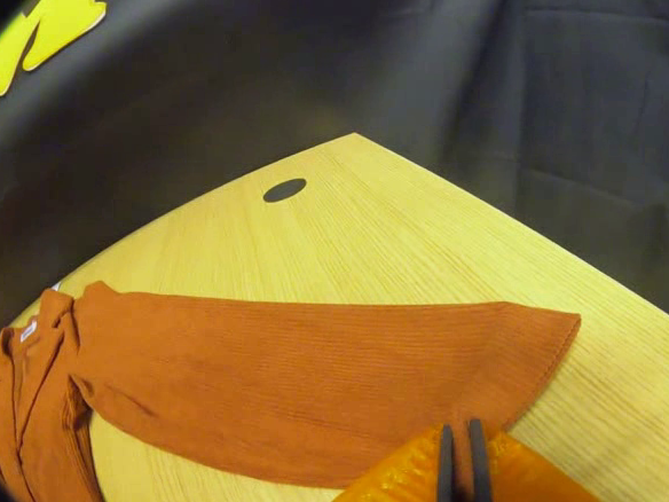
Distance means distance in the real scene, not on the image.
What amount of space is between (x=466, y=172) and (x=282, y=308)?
546 millimetres

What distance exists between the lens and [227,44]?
42.1 centimetres

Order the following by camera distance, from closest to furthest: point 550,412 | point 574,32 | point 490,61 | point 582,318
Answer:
1. point 550,412
2. point 582,318
3. point 574,32
4. point 490,61

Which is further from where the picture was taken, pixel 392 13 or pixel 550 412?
pixel 392 13

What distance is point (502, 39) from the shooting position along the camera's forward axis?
50.9cm

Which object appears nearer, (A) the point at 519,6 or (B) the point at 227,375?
(B) the point at 227,375

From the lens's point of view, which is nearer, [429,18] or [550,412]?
[550,412]

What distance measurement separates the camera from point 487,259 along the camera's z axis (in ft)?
0.682

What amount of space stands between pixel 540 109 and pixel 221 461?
0.716 metres

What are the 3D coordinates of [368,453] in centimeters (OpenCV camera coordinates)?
(0.8, 9.7, 13.6)

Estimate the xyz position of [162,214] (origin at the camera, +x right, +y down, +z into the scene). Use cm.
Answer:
(-28.2, -6.6, 54.0)

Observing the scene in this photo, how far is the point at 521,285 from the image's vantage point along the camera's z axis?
0.591ft

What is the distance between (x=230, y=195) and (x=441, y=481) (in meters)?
0.470

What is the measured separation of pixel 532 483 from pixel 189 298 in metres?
0.279

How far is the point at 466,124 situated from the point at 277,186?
37.5 centimetres

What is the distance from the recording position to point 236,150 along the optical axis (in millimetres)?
531

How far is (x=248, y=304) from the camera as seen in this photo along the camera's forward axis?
257mm

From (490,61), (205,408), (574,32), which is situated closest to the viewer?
(205,408)

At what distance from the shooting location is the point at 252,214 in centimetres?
39.6

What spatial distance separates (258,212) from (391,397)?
0.944ft

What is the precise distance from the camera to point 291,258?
28.6 centimetres

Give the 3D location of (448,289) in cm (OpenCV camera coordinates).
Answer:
(6.4, 2.5, 20.0)

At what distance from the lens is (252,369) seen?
20.2cm
